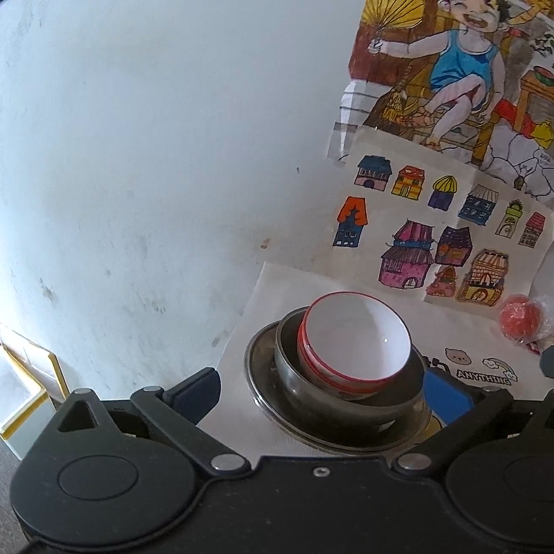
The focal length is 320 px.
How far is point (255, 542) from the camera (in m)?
0.04
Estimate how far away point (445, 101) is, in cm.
36.1
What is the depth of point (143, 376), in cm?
64.2
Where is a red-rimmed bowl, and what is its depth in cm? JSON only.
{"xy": [357, 339], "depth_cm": 24.6}
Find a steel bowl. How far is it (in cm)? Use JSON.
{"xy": [381, 408], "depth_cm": 20.6}
